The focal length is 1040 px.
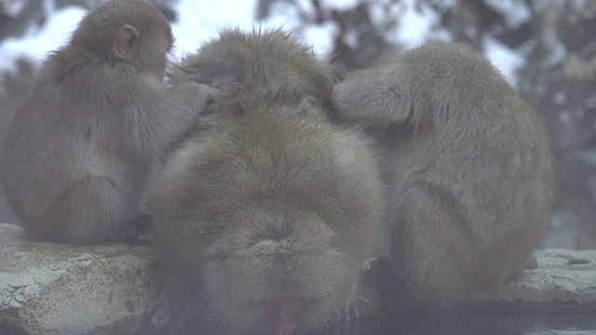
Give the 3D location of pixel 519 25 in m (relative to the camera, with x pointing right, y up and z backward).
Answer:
(1.82, 1.17, -8.60)

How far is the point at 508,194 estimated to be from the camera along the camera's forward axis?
15.0 feet

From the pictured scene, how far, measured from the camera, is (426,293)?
4691 millimetres

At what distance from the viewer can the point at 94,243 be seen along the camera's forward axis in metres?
4.51

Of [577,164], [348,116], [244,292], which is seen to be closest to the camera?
[244,292]

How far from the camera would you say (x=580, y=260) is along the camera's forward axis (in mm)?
5812

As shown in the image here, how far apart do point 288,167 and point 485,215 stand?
951 mm

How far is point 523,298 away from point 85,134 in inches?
87.6

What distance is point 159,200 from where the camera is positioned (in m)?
4.34

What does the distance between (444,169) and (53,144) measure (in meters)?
1.70

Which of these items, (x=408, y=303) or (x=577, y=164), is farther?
(x=577, y=164)

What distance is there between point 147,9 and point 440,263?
175 centimetres

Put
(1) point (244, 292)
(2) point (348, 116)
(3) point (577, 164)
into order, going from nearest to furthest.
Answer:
(1) point (244, 292), (2) point (348, 116), (3) point (577, 164)

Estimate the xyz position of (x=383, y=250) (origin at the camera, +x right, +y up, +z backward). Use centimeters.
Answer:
(39, -38, -477)

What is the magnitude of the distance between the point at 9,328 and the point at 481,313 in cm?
221

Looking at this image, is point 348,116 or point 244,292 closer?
point 244,292

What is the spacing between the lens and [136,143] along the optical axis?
450 centimetres

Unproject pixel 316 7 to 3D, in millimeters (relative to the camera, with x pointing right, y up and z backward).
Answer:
(148, 1303, -8508)

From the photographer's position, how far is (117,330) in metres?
4.21

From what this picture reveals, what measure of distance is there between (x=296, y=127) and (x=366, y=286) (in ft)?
3.03

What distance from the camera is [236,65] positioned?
474 centimetres

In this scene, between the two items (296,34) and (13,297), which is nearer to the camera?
(13,297)

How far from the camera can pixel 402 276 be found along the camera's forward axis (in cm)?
473
